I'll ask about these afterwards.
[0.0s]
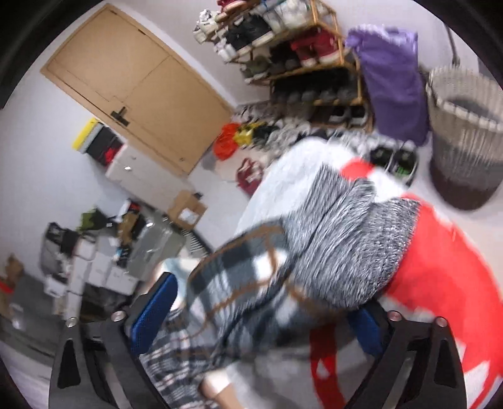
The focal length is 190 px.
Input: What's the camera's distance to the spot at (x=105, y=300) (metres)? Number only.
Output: 1.32
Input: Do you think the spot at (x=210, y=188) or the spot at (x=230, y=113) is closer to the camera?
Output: spot at (x=210, y=188)
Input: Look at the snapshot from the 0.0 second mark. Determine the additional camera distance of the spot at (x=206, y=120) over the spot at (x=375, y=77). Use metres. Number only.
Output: 1.23
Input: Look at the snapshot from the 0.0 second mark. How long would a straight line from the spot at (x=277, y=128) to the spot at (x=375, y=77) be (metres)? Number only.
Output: 0.75
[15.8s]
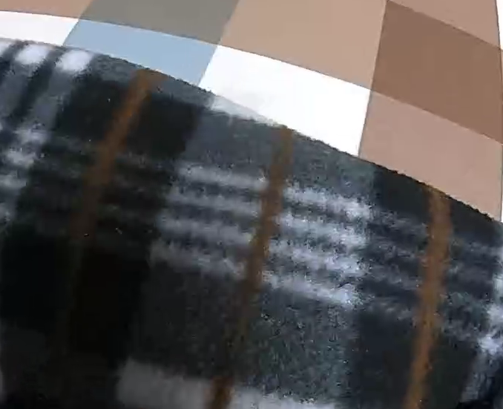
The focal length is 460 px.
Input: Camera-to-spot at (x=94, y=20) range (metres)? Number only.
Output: 0.17
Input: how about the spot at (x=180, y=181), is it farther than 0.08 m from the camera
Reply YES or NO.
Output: YES
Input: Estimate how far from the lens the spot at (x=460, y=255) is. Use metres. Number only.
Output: 0.10
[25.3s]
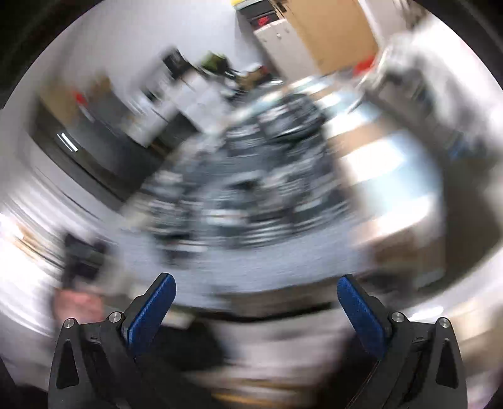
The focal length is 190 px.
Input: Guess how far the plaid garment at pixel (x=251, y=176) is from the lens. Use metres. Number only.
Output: 0.33
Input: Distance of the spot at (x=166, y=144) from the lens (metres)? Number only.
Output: 1.82
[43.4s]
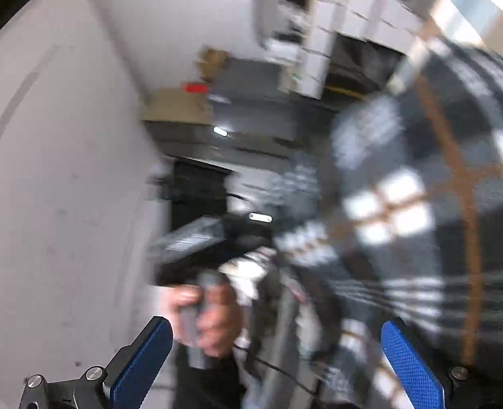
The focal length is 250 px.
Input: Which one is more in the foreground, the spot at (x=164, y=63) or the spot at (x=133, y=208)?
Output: spot at (x=164, y=63)
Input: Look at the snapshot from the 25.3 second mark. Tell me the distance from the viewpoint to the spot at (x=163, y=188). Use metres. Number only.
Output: 0.48
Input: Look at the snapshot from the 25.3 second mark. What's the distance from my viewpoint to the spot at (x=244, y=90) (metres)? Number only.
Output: 1.20
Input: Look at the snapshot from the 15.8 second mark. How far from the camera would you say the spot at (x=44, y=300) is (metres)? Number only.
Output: 0.10
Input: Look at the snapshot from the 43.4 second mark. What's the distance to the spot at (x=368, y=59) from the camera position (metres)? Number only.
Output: 1.34
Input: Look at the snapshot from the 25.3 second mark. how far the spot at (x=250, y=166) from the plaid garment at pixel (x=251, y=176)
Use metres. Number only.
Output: 0.03
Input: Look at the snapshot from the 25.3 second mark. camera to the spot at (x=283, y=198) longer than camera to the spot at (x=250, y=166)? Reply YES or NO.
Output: NO
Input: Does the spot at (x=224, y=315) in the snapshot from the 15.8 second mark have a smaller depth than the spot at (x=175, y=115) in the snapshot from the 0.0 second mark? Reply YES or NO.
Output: YES
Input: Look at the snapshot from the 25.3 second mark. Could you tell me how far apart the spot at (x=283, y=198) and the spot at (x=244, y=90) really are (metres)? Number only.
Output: 1.29
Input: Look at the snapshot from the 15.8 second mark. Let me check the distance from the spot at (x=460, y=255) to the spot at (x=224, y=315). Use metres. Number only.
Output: 0.06
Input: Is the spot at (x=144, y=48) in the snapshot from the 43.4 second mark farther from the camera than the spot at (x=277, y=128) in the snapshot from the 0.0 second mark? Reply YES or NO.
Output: YES
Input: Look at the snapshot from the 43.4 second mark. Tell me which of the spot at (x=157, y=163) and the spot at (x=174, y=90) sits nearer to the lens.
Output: spot at (x=174, y=90)
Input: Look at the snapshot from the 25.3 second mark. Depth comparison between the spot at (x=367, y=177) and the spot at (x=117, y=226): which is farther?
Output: spot at (x=117, y=226)
